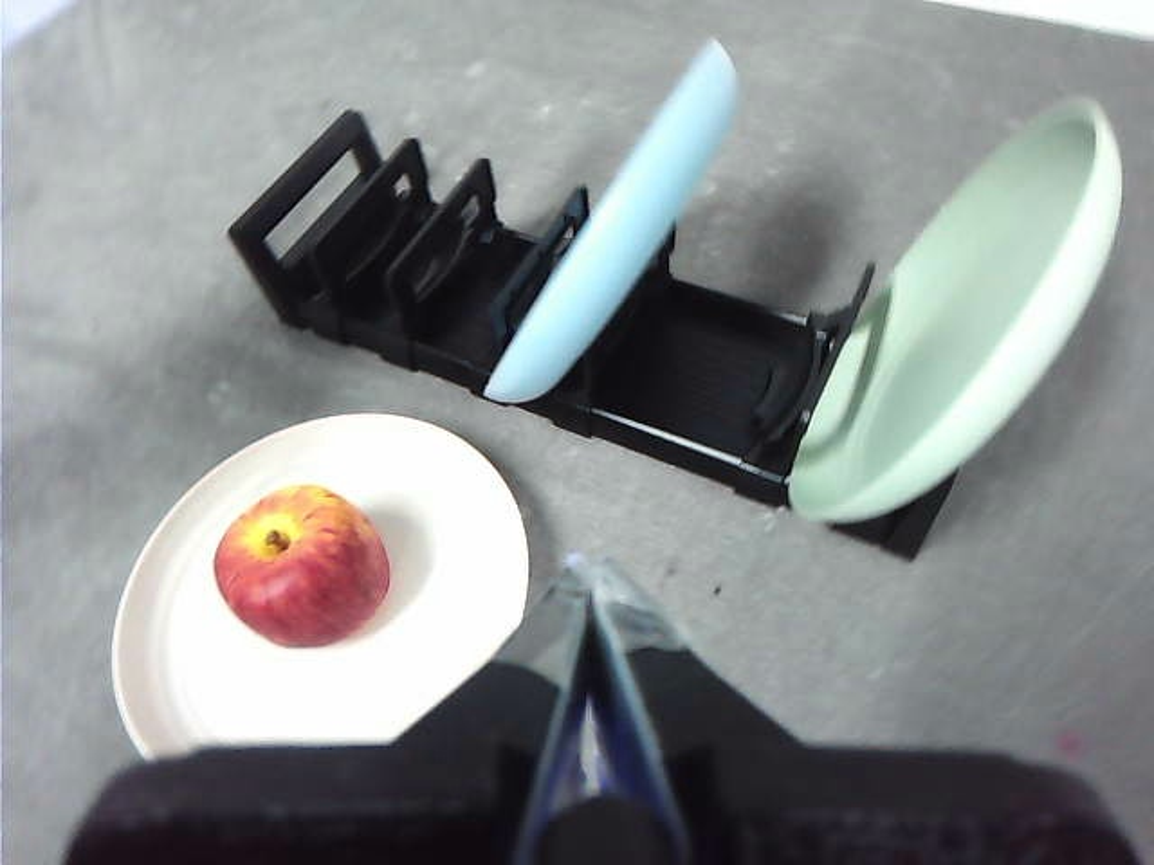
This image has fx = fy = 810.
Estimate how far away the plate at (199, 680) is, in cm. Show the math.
Real span ≈ 19.9 cm
Edge pixels: (124, 594), (527, 568)
Apparent span = √((527 − 124)² + (594 − 568)²) = 404 px
Distance = focal length × real span / apparent span = 810 × 19.9 / 404 = 39.9 cm
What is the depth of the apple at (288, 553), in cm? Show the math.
Real span ≈ 7.3 cm
Edge pixels: (247, 512), (359, 624)
Apparent span = √((359 − 247)² + (624 − 512)²) = 158 px
Distance = focal length × real span / apparent span = 810 × 7.3 / 158 = 37.4 cm
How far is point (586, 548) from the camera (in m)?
0.420
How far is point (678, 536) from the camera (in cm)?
41.8
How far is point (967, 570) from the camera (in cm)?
39.3
